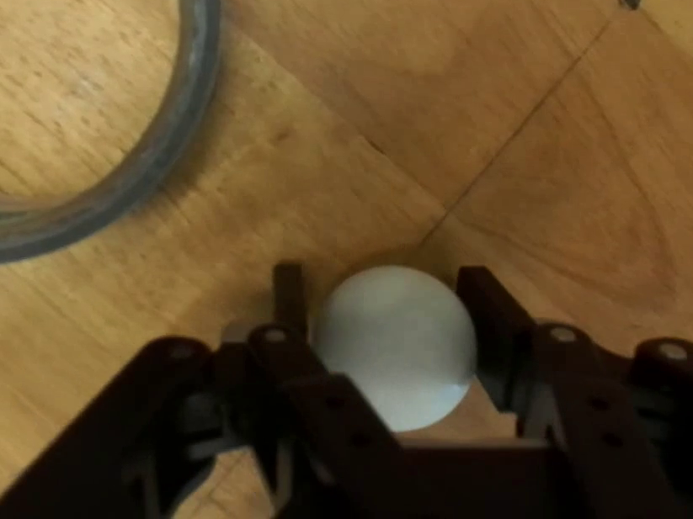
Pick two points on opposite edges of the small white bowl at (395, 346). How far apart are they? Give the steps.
Physical span ≈ 4.1 cm
Opposite edges: (342, 283), (461, 399)
Span in pixels = sqrt((461 - 342)^2 + (399 - 283)^2) = 166 px
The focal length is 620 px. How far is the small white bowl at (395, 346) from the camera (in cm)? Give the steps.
Distance = focal length * physical span / span in pixels = 620 * 4.1 / 166 = 15.3 cm
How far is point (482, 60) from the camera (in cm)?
16.7
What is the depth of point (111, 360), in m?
0.169
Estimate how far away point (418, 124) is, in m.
0.168
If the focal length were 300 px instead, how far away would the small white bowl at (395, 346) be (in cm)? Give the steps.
Distance = focal length * physical span / span in pixels = 300 * 4.1 / 166 = 7.4 cm
